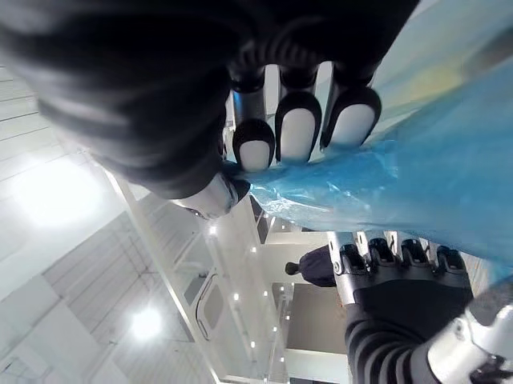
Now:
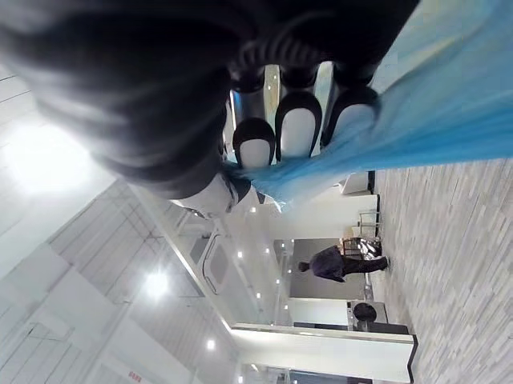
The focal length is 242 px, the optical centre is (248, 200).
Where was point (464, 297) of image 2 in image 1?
hidden
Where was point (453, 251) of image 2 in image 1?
hidden
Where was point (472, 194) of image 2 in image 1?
hidden
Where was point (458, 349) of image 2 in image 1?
out of view
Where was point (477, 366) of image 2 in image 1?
out of view
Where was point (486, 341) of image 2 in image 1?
out of view
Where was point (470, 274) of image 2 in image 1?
hidden
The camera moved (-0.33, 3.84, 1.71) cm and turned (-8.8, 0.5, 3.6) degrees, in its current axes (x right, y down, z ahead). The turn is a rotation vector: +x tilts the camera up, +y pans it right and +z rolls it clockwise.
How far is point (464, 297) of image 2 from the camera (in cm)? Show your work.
Match in image 1: hidden, so can't triangulate
Depth: about 158.3 cm
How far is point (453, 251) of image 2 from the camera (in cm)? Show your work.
Match in image 1: hidden, so can't triangulate
Depth: about 168.8 cm
